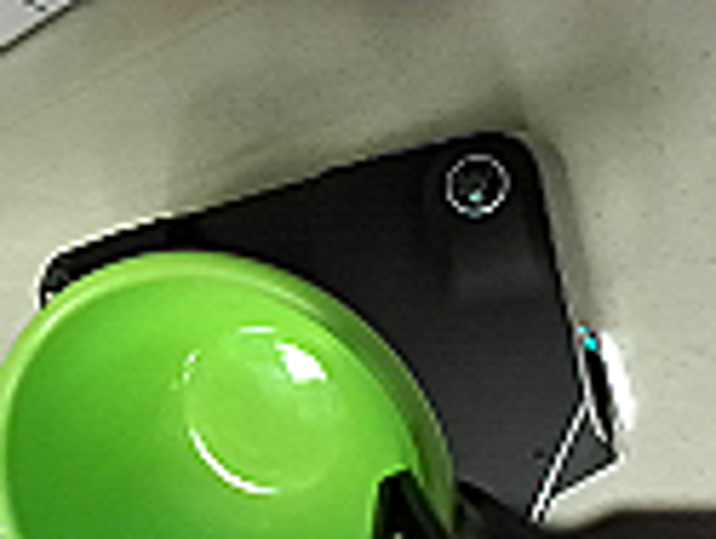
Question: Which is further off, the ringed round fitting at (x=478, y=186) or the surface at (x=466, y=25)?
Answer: the surface at (x=466, y=25)

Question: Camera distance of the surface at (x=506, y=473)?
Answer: approx. 42.5 centimetres

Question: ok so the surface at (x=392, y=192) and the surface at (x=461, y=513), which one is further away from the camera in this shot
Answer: the surface at (x=392, y=192)

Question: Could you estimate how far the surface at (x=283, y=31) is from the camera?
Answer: approx. 85.0 centimetres

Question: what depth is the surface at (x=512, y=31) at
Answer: approx. 71.1 centimetres

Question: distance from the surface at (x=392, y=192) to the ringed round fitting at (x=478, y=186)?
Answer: approx. 8.1 centimetres

